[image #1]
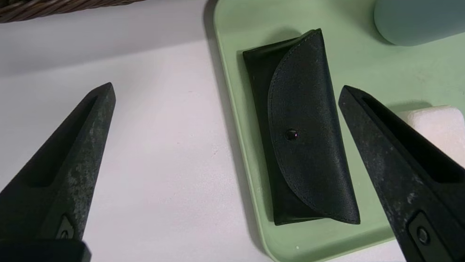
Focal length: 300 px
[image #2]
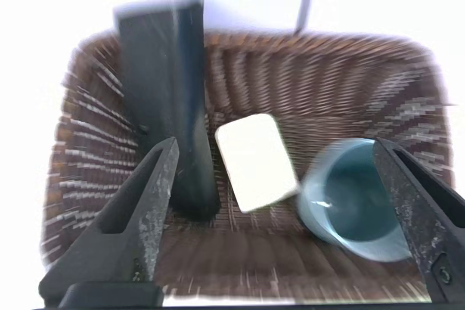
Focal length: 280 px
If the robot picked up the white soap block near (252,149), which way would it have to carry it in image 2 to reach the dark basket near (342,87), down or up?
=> up
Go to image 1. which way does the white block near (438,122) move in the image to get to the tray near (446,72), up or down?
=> up
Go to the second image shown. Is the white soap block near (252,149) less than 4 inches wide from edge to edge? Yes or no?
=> yes
